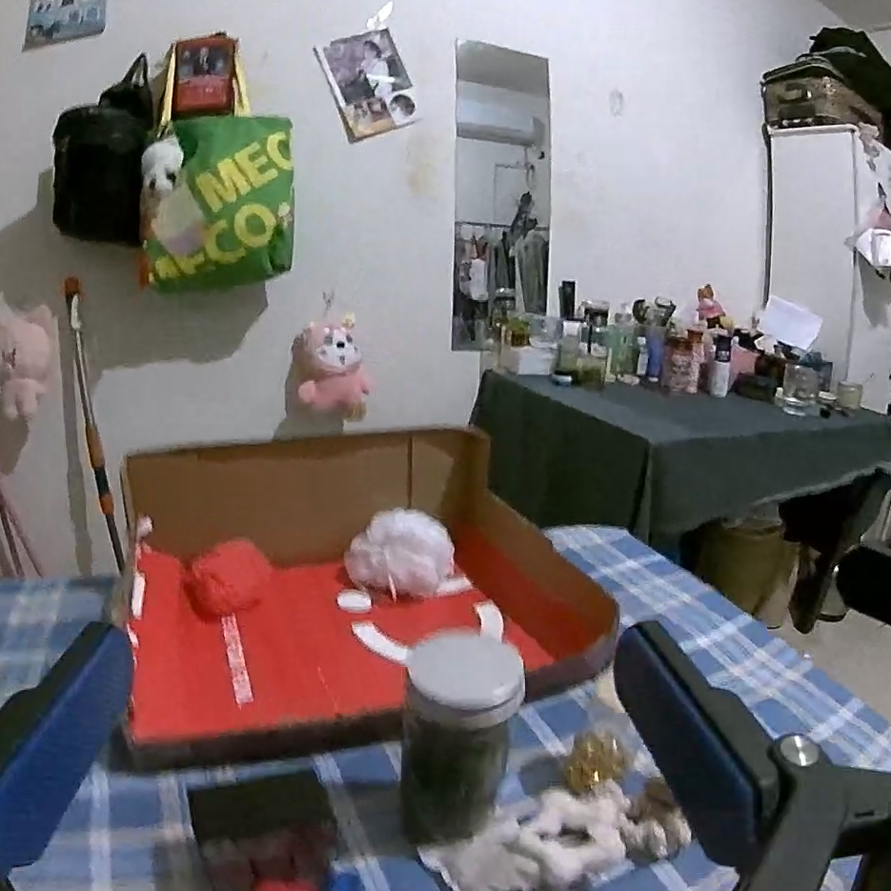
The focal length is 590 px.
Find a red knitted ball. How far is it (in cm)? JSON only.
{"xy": [227, 575], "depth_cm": 50.2}
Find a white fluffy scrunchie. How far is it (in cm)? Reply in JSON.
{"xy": [547, 836], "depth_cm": 26.4}
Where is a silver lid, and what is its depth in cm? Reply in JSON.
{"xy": [465, 670], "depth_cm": 26.1}
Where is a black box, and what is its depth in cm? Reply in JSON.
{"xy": [260, 813], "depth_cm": 24.0}
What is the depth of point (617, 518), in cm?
103.9
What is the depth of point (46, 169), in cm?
110.7
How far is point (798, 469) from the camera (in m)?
1.130
